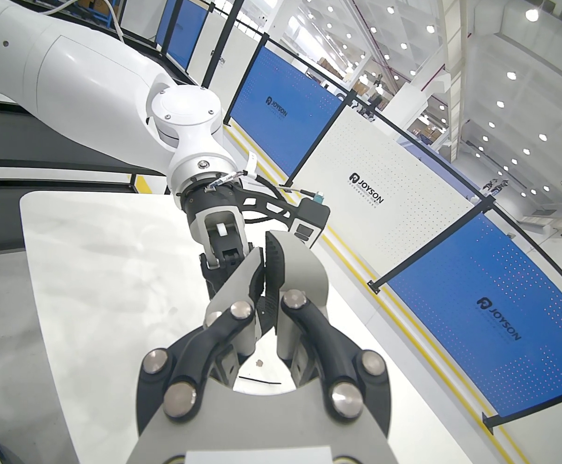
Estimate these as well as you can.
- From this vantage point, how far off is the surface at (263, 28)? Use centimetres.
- ~317 centimeters
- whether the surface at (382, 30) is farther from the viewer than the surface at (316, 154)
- Yes
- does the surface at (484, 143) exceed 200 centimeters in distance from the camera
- Yes
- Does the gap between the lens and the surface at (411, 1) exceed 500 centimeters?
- No
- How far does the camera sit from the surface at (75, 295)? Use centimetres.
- ~27 centimeters
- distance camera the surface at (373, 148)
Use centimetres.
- ~125 centimeters
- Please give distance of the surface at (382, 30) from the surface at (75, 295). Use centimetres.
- ~479 centimeters
